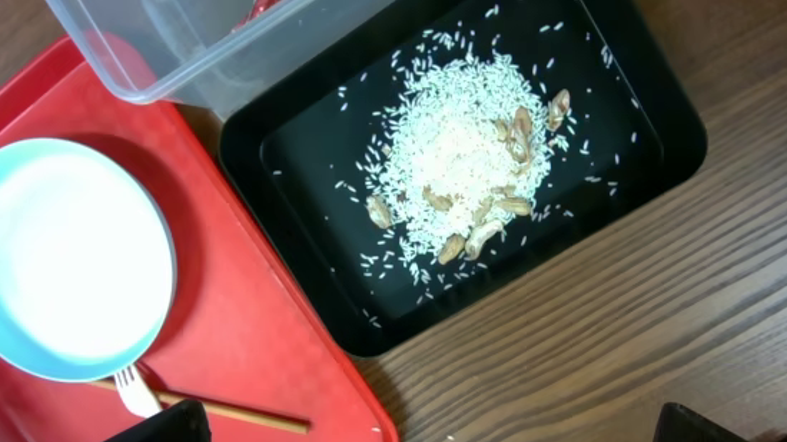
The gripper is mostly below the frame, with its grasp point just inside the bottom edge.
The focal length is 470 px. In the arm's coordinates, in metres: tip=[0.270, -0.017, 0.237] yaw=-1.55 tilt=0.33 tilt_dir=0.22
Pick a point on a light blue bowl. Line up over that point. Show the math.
Light blue bowl: at (20, 182)
Spot straight below the gripper: (455, 264)
Offset right in the picture ≈ -0.336 m
Offset up in the picture ≈ 0.060 m
Picture right, in the arm's axes = (cos(yaw), sin(yaw)) = (cos(-1.55), sin(-1.55)) = (0.021, -1.000)
Picture up, in the arm's axes = (-sin(yaw), cos(yaw)) = (1.000, 0.021)
Move = offset right · picture right + offset up · picture up = -0.336 · (0.021, -1.000) + 0.060 · (1.000, 0.021) = (0.053, 0.337) m
Goal = tip + move = (0.270, -0.017) + (0.053, 0.337) = (0.323, 0.320) m
Distance to move = √(0.053² + 0.337²) = 0.341 m
Lined up before moving (within 0.02 m)? 0.341 ≥ 0.02, so no
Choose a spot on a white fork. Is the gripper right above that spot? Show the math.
White fork: at (140, 402)
Spot straight below the gripper: (455, 264)
Offset right in the picture ≈ -0.249 m
Offset up in the picture ≈ -0.114 m
Picture right, in the arm's axes = (cos(yaw), sin(yaw)) = (cos(-1.55), sin(-1.55)) = (0.021, -1.000)
Picture up, in the arm's axes = (-sin(yaw), cos(yaw)) = (1.000, 0.021)
Move = offset right · picture right + offset up · picture up = -0.249 · (0.021, -1.000) + (-0.114) · (1.000, 0.021) = (-0.119, 0.247) m
Goal = tip + move = (0.270, -0.017) + (-0.119, 0.247) = (0.151, 0.230) m
Distance to move = √((-0.119)² + 0.247²) = 0.274 m
Lined up (within 0.02 m)? 0.274 ≥ 0.02, so no
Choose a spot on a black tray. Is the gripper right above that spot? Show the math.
Black tray: at (289, 135)
Spot straight below the gripper: (455, 264)
Offset right in the picture ≈ -0.122 m
Offset up in the picture ≈ 0.094 m
Picture right, in the arm's axes = (cos(yaw), sin(yaw)) = (cos(-1.55), sin(-1.55)) = (0.021, -1.000)
Picture up, in the arm's axes = (-sin(yaw), cos(yaw)) = (1.000, 0.021)
Move = offset right · picture right + offset up · picture up = -0.122 · (0.021, -1.000) + 0.094 · (1.000, 0.021) = (0.091, 0.124) m
Goal = tip + move = (0.270, -0.017) + (0.091, 0.124) = (0.361, 0.107) m
Distance to move = √(0.091² + 0.124²) = 0.154 m
Lined up (within 0.02 m)? 0.154 ≥ 0.02, so no
